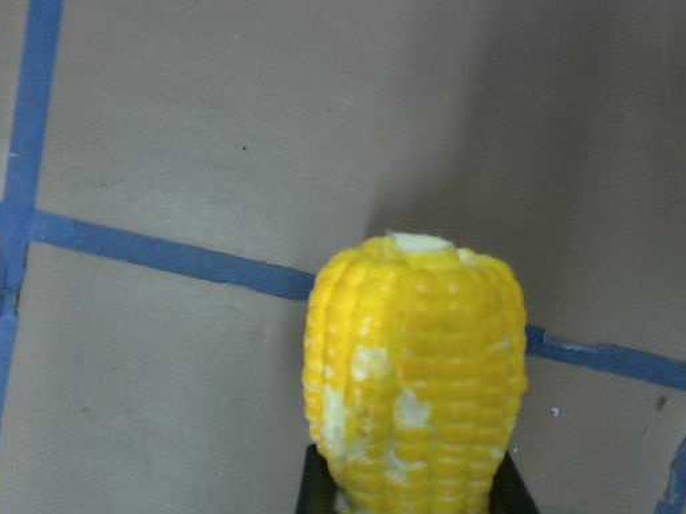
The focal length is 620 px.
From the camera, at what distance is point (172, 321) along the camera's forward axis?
0.204 m

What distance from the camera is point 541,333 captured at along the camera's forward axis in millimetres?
206

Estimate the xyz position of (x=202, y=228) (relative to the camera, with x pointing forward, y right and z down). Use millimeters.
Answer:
(199, -45, -9)

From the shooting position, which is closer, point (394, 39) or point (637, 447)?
point (394, 39)

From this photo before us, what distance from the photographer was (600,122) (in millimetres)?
195

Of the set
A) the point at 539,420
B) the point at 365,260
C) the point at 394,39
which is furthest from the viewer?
the point at 539,420

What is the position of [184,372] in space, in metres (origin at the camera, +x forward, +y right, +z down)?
(0.207, -0.053, 0.038)

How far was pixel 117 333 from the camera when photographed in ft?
0.671

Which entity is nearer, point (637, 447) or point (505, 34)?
point (505, 34)

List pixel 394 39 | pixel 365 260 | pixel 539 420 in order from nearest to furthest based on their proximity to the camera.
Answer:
pixel 365 260 → pixel 394 39 → pixel 539 420

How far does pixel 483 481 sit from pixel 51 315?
14.5 centimetres

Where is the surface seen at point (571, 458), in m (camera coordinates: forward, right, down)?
(0.214, 0.079, 0.070)

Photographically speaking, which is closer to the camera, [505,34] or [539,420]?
[505,34]

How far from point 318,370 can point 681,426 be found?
0.144m

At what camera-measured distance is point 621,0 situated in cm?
18.8

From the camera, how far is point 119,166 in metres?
0.195

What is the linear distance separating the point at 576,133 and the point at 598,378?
8.3cm

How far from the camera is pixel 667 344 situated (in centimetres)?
20.8

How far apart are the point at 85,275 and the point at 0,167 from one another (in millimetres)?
41

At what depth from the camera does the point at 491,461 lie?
138 mm

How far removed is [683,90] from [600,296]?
70 mm

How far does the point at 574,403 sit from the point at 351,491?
0.344 feet

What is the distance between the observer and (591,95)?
0.634ft
